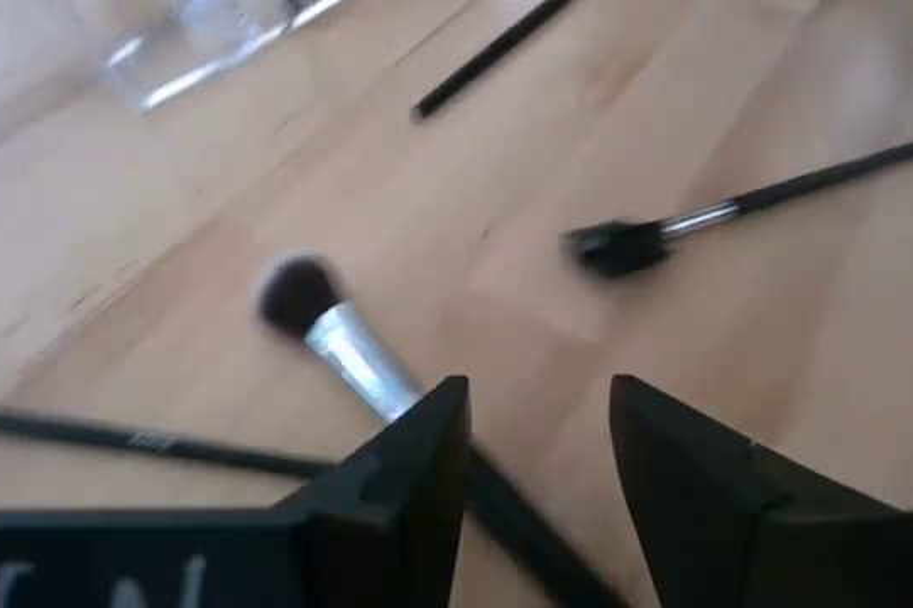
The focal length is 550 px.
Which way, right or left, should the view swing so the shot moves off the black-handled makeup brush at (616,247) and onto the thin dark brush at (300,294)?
Left
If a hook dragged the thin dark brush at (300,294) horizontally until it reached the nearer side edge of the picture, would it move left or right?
Left
